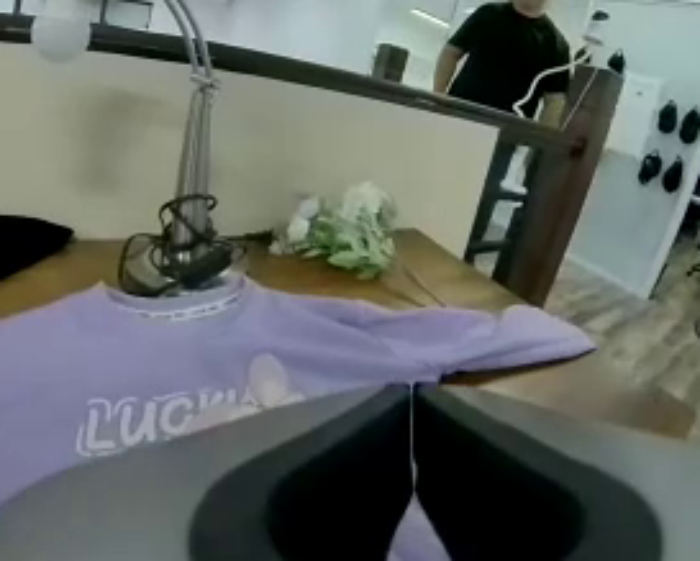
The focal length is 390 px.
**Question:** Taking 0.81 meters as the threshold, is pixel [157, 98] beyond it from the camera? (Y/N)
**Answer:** N.

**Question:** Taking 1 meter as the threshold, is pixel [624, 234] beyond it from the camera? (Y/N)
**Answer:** Y.

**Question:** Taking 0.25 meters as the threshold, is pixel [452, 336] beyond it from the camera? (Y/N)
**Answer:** Y.

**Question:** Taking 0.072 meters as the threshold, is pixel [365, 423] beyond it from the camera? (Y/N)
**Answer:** Y.

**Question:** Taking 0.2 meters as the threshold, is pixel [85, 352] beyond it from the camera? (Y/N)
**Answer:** Y.

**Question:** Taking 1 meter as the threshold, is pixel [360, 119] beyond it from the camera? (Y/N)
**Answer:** N.

